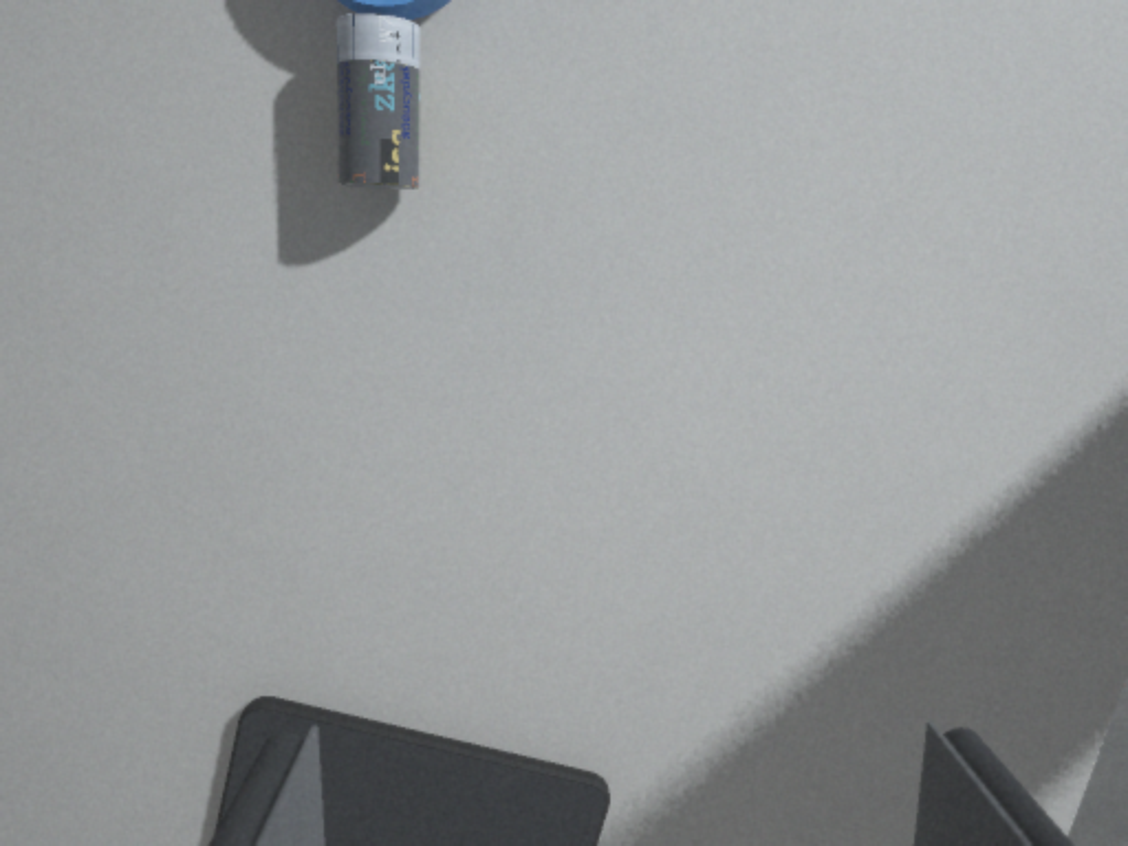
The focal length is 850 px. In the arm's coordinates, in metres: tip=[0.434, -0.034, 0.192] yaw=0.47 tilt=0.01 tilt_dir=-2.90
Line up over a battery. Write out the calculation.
Battery: pixel (377, 102)
Where the gripper would land: (576, 428)
Gap right in the image ≈ -0.064 m
Gap up in the image ≈ 0.109 m
Image right, in the arm's axes = (cos(yaw), sin(yaw)) = (cos(0.47), sin(0.47)) = (0.892, 0.453)
Image up, in the arm's axes = (-sin(yaw), cos(yaw)) = (-0.453, 0.892)
Move = gap right × image right + gap up × image up = -0.064 × (0.892, 0.453) + 0.109 × (-0.453, 0.892) = (-0.106, 0.068) m
New position = tip + move = (0.434, -0.034) + (-0.106, 0.068) = (0.328, 0.034) m
Length of the move = √((-0.106)² + 0.068²) = 0.126 m
Lined up before moving (within 0.02 m)? 0.126 ≥ 0.02, so no
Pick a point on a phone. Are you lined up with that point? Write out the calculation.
Phone: pixel (424, 785)
Where the gripper would land: (576, 428)
Gap right in the image ≈ -0.058 m
Gap up in the image ≈ -0.142 m
Image right, in the arm's axes = (cos(yaw), sin(yaw)) = (cos(0.47), sin(0.47)) = (0.892, 0.453)
Image up, in the arm's axes = (-sin(yaw), cos(yaw)) = (-0.453, 0.892)
Move = gap right × image right + gap up × image up = -0.058 × (0.892, 0.453) + (-0.142) × (-0.453, 0.892) = (0.013, -0.153) m
New position = tip + move = (0.434, -0.034) + (0.013, -0.153) = (0.447, -0.187) m
Length of the move = √(0.013² + (-0.153)²) = 0.154 m
Lined up (within 0.02 m)? 0.154 ≥ 0.02, so no
